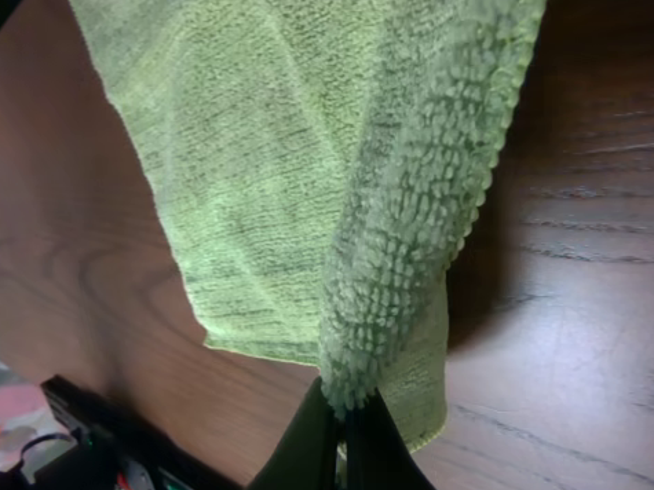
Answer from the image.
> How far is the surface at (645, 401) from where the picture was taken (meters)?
0.137
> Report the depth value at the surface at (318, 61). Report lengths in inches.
6.6
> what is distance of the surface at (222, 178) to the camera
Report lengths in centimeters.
22.7
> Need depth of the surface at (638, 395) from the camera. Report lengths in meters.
0.138
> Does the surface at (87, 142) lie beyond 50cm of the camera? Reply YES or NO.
NO
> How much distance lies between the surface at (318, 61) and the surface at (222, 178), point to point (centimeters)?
8.5
